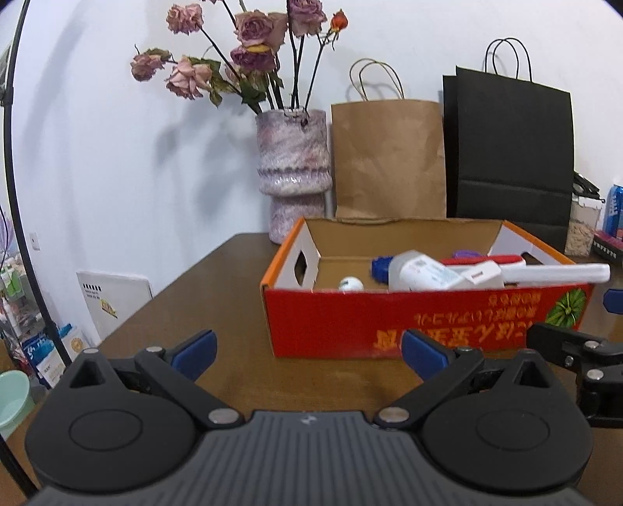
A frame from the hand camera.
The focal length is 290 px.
Looking at this photo, what's the depth of the blue cap at 381,269? approx. 36.3 centimetres
Looking at this photo, what's the depth of the brown paper bag at 389,159? approx. 47.6 centimetres
Looking at this photo, what's the depth of the black paper bag at 510,155? approx. 38.3 centimetres
